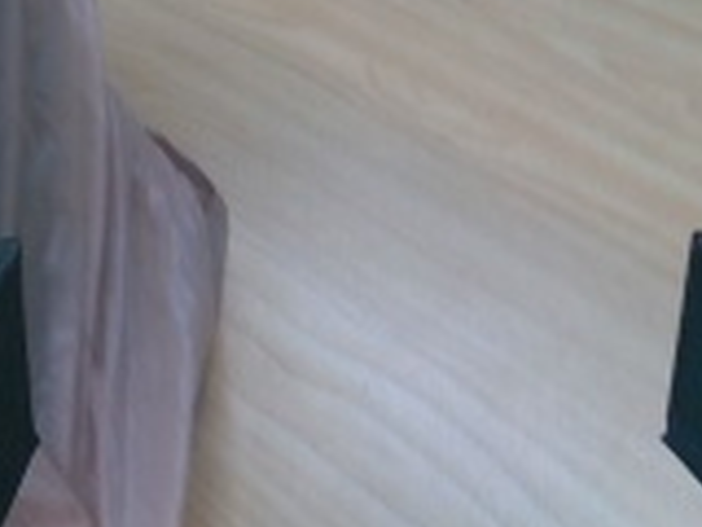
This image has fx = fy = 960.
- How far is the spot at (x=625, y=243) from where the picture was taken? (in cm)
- 32.0 cm
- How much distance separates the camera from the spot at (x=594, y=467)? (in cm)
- 26.8 cm
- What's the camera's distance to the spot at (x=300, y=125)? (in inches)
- 14.6 in
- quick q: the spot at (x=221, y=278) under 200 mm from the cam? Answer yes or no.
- no
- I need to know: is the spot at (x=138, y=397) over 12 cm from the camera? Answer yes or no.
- yes
